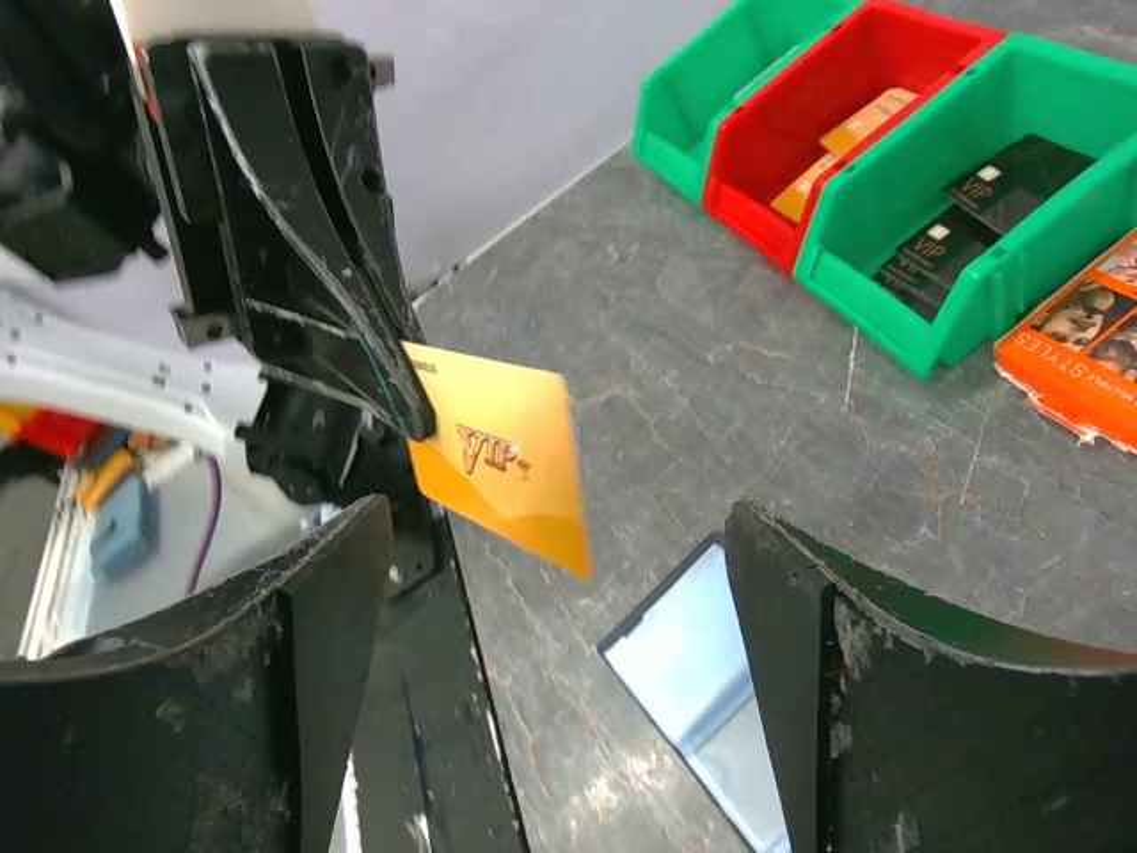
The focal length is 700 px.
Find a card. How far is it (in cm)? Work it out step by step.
Location: (1013, 185)
Opposite edges: (972, 214), (1059, 146)
Size in pixels = √((1059 − 972)² + (214 − 146)²) = 110 px
Actual size ≈ 6.4 cm
Distance from the camera = focal length × actual size / size in pixels = 700 × 6.4 / 110 = 40.7 cm
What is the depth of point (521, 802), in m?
0.414
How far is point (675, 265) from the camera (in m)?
0.575
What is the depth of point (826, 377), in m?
0.452
